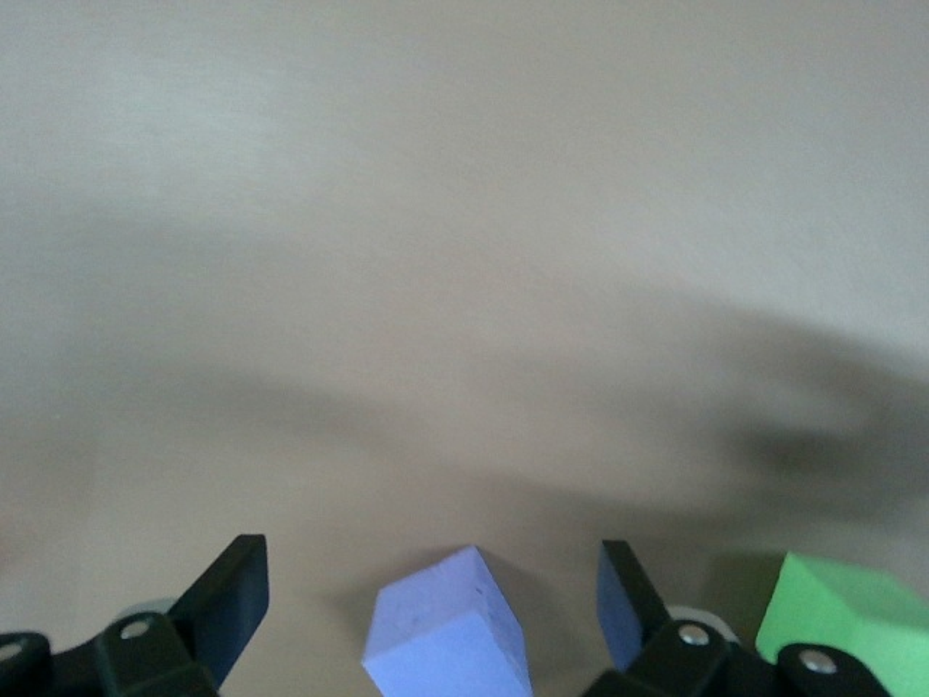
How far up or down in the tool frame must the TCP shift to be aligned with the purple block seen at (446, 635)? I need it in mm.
The up/down offset of the purple block seen at (446, 635) from the tool axis, in the gripper's own frame, is 75 mm down.

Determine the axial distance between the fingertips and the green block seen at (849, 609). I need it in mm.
Depth-wise, along the approach, the green block seen at (849, 609) lies in front of the fingers by 100 mm.

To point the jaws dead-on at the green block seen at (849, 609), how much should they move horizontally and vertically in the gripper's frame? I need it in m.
To line the gripper up with the green block seen at (849, 609) in its own frame, it should move 0.194 m right and 0.070 m down.

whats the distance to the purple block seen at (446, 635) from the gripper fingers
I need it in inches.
From the fingertips, the distance to the purple block seen at (446, 635) comes to 4.5 in.

